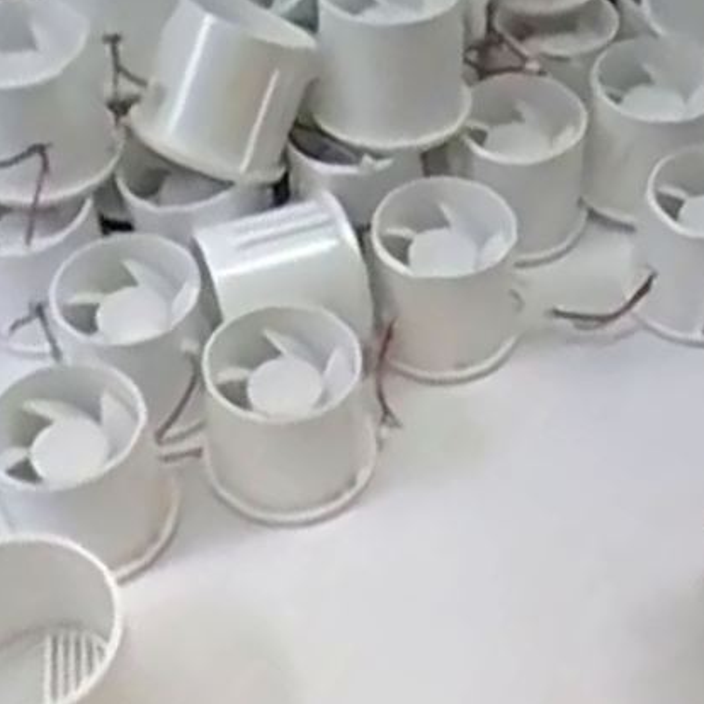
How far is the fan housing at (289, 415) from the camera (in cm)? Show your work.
Edges: (289, 305), (289, 527)
Real size ≈ 7.4 cm
Size in the image = 527 - 305 = 222 px
Focal length ≈ 1310 px
Distance = focal length · real size / size in the image = 1310 · 7.4 / 222 = 43.7 cm
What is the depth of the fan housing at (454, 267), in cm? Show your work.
Edges: (443, 176), (443, 383)
Real size ≈ 7.5 cm
Size in the image = 383 - 176 = 207 px
Distance = focal length · real size / size in the image = 1310 · 7.5 / 207 = 47.5 cm
